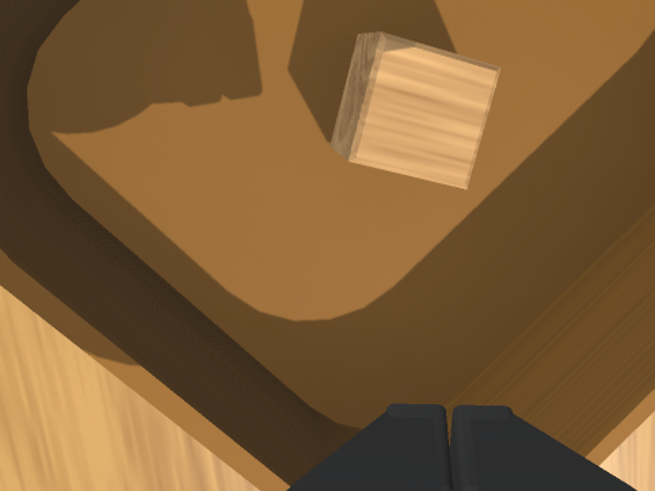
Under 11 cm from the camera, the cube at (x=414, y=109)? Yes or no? no
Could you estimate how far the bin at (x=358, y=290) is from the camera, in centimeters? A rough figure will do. 19 cm
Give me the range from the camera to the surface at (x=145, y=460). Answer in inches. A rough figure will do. 8 in
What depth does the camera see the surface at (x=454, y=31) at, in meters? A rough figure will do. 0.18 m
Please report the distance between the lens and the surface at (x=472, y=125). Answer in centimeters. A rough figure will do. 16 cm
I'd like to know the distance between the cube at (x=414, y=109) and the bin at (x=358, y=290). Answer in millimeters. 58 mm
